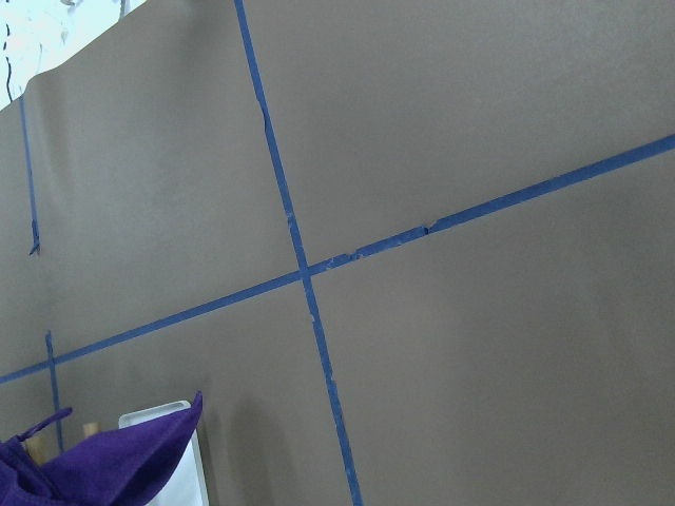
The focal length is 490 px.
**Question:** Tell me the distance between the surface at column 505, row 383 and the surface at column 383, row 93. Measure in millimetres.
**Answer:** Approximately 278 mm.

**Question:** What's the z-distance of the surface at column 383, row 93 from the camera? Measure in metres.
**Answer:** Approximately 0.458 m.

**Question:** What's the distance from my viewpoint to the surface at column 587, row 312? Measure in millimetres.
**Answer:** Approximately 365 mm.

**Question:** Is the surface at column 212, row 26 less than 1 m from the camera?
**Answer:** Yep.

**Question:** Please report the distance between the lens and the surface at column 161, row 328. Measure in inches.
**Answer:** Approximately 22.1 in.

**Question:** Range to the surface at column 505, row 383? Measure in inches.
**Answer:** Approximately 15.2 in.

